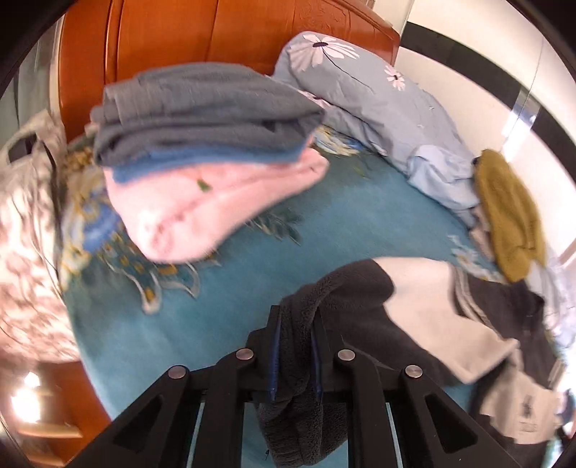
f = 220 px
So how far is the surface at [243, 312] from the surface at [113, 253]?
Answer:
About 0.139 metres.
Tell me which of the surface at [243, 312] and the surface at [238, 197] sits nearer to the lens.
Answer:
The surface at [243, 312] sits closer.
Of the two, the surface at [278, 132] and the surface at [113, 253], which one is farther back?
Answer:
The surface at [278, 132].
Work out how far the surface at [183, 208] is from the camera's viewpoint.
Answer:
It's about 0.169 metres away.
Could you figure out which of the surface at [405, 405] and the surface at [137, 136] is farther away?
Answer:
Looks like the surface at [137, 136].
